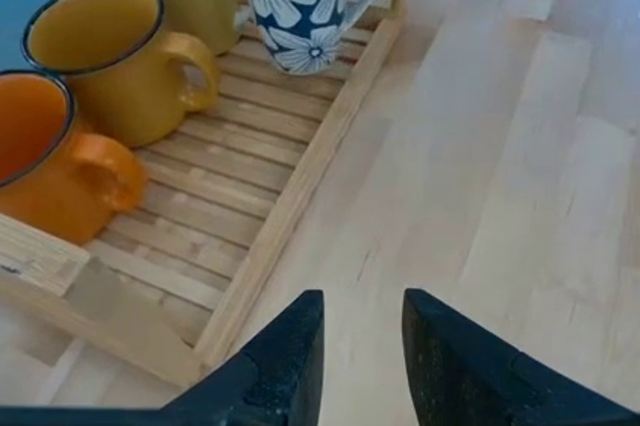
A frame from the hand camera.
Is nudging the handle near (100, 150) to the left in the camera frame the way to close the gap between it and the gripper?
No.
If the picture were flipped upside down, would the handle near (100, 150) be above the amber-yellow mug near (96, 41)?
Yes.
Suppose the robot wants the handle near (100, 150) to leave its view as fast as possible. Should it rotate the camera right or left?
Right.
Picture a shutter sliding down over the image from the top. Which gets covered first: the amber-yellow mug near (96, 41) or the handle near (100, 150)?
The amber-yellow mug.
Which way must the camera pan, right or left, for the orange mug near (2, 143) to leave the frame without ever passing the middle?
Right.
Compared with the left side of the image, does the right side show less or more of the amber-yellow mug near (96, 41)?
Less.
